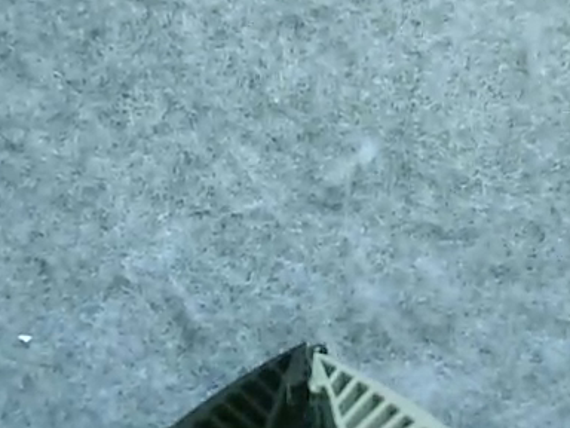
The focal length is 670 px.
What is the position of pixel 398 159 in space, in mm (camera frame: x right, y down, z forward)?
(25, -12, 149)

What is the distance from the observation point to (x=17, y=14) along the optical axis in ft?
0.557

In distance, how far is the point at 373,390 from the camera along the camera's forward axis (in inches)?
4.30

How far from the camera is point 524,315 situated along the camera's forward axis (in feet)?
0.449

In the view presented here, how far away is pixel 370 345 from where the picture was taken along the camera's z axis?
5.52 inches

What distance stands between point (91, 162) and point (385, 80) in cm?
6.9

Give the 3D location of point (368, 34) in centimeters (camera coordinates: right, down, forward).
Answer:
(1.9, -4.1, 15.7)

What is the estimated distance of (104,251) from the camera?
15.3cm

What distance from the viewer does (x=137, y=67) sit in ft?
0.533

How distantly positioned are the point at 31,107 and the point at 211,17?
0.152 feet

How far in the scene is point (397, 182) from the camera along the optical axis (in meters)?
0.148

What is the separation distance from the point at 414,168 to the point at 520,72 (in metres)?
0.033

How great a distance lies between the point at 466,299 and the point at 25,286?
0.317 feet

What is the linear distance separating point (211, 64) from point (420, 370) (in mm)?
84

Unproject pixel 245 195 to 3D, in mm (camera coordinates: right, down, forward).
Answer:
(-9, -4, 152)

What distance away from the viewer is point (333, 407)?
0.348 ft

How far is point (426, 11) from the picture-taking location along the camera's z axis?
0.512 feet

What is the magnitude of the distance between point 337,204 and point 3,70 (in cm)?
8.4
